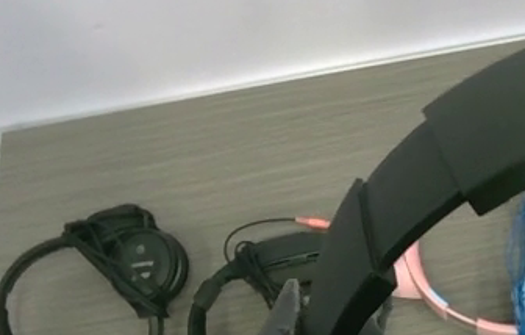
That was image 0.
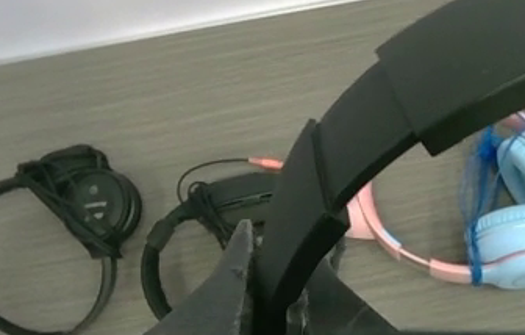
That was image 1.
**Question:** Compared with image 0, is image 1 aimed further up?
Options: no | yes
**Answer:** no

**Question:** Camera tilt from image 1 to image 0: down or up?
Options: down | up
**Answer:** up

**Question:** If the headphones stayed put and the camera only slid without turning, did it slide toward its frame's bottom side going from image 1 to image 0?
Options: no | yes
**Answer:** no

